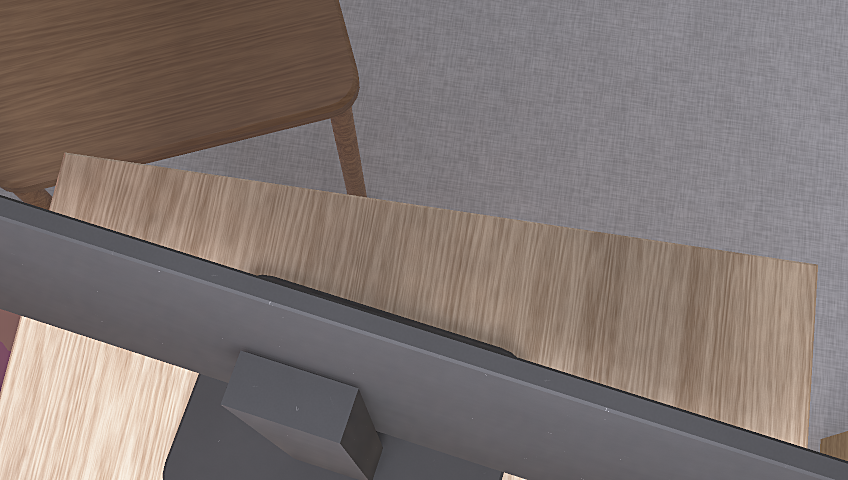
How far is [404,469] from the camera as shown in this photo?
729 mm

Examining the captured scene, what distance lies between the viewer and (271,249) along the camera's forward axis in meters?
0.783

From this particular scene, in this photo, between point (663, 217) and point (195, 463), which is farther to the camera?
point (663, 217)

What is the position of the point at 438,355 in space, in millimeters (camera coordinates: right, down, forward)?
(5, 37, 349)

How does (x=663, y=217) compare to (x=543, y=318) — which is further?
(x=663, y=217)

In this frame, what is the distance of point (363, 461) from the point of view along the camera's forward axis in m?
0.612

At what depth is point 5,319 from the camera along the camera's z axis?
1.146m

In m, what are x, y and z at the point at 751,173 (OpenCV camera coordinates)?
(0.514, -0.104, 1.704)

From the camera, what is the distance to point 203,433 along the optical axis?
73.6 cm

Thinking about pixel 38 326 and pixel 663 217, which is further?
pixel 663 217

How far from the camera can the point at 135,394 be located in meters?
0.754

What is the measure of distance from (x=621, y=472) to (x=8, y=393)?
18.44 inches

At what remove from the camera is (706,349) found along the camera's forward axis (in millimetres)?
762

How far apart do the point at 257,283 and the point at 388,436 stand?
399mm

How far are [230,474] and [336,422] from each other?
0.286 m

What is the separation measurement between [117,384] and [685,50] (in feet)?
4.138

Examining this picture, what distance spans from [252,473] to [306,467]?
0.036m

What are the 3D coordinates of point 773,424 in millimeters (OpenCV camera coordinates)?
(241, 127, 747)

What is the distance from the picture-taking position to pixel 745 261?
0.779 meters

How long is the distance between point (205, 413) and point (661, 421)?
1.510 feet

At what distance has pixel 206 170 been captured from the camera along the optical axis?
1.709m
